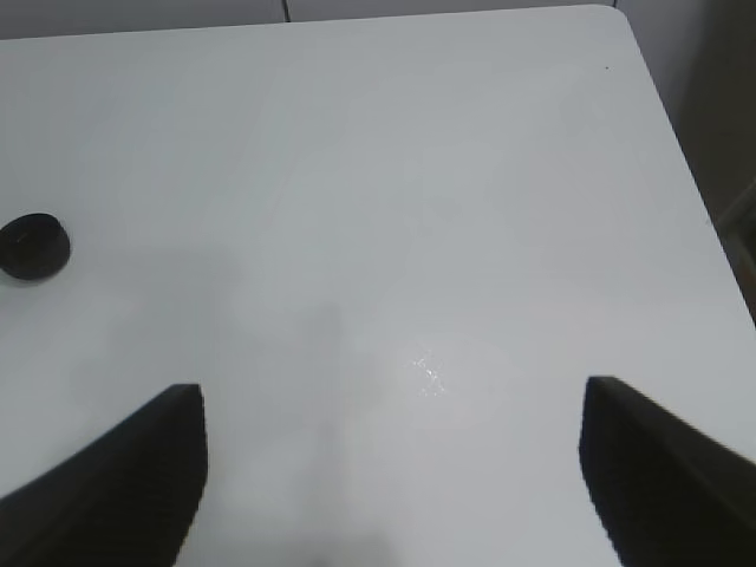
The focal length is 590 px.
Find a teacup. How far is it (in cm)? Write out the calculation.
Position in the image: (34, 247)
Opposite edges: (35, 213), (35, 281)
Size in the image = 281 - 213 = 68 px
Actual size ≈ 5.0 cm
Distance = focal length * actual size / size in the image = 590 * 5.0 / 68 = 43.4 cm
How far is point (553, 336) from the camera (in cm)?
39.5
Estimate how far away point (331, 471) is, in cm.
34.7
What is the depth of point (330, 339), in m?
0.396
